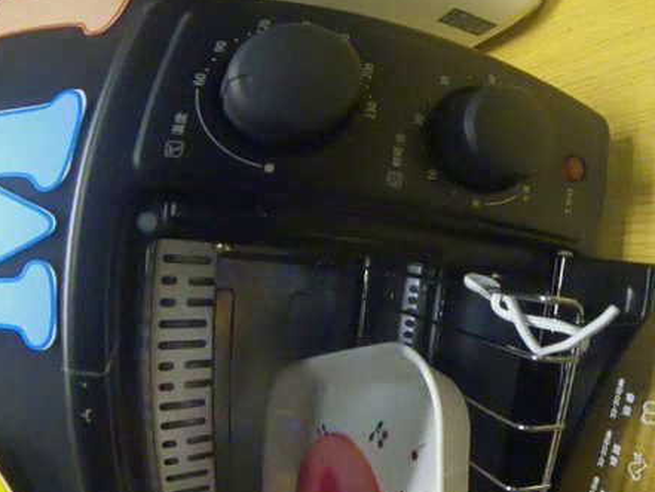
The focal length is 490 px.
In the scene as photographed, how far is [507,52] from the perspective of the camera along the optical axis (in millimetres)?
264

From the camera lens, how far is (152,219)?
4.88 inches

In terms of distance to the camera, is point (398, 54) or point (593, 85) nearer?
point (398, 54)

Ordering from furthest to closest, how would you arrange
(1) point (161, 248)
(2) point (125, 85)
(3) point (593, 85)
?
1. (3) point (593, 85)
2. (1) point (161, 248)
3. (2) point (125, 85)

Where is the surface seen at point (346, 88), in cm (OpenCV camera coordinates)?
(0.3, -4.8, 12.5)

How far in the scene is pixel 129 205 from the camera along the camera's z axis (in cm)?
12.0

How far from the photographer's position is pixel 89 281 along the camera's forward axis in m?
0.116

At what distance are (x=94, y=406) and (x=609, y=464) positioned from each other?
0.185m

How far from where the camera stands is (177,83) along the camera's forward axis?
0.394ft

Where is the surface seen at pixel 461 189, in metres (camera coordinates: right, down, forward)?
(0.039, -0.020, 0.143)

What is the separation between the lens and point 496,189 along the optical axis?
144mm

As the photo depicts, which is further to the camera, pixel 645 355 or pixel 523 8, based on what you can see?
pixel 523 8

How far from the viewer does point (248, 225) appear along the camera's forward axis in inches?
5.19

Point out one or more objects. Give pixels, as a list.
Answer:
- white cord (532, 329)
- rounded-rectangular white dish (379, 452)
- chromed wire rack (533, 427)
- toaster oven (235, 247)

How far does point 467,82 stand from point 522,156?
33mm

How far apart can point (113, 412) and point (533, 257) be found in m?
0.145

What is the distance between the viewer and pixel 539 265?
0.522 ft

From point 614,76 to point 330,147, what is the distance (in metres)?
0.150
